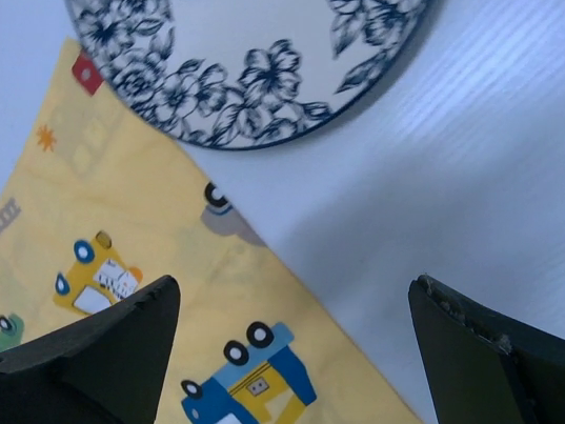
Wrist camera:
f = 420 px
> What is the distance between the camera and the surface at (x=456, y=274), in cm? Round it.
20 centimeters
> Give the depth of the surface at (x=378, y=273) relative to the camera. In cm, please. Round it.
22 centimeters
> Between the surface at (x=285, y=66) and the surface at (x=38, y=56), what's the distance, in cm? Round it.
19 centimeters
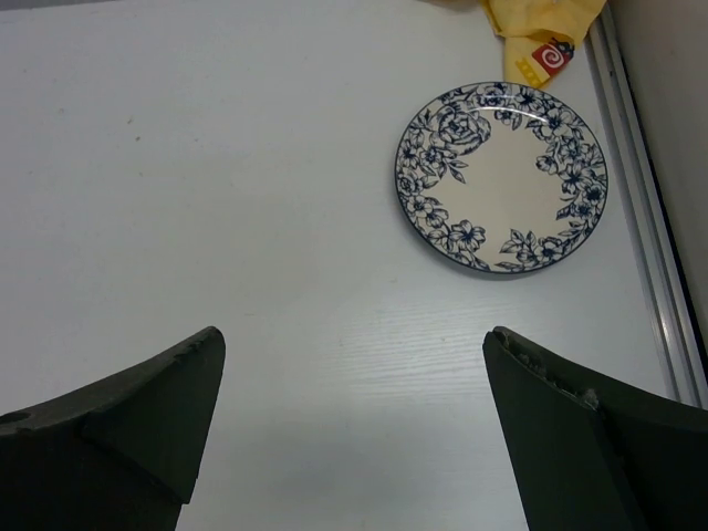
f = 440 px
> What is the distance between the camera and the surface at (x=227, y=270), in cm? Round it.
45 centimeters
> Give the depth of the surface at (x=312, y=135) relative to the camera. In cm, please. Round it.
49 centimeters
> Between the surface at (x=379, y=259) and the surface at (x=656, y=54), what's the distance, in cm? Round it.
38 centimeters
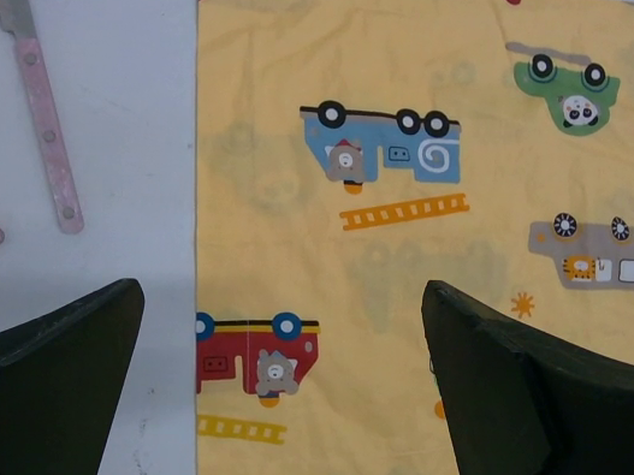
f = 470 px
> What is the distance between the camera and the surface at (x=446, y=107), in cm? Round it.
33 centimeters
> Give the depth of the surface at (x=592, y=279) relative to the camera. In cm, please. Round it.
35 centimeters
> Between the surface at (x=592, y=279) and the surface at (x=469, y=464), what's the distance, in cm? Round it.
30 centimeters
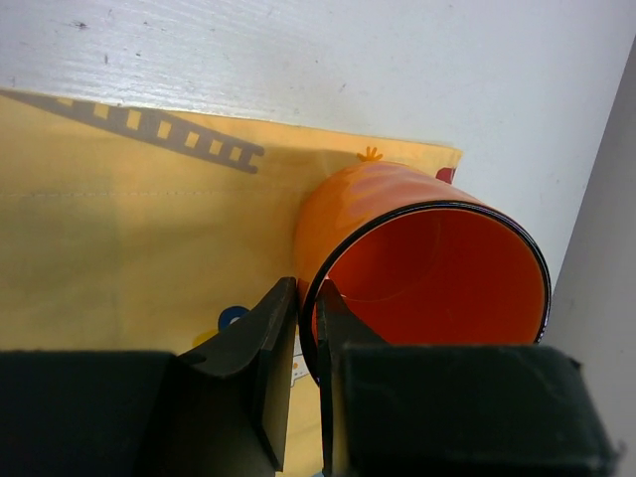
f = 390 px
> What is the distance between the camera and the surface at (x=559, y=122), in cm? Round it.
33 centimeters
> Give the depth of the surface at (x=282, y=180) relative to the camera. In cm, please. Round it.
18 centimeters
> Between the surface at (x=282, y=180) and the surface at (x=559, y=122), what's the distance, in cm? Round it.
28 centimeters
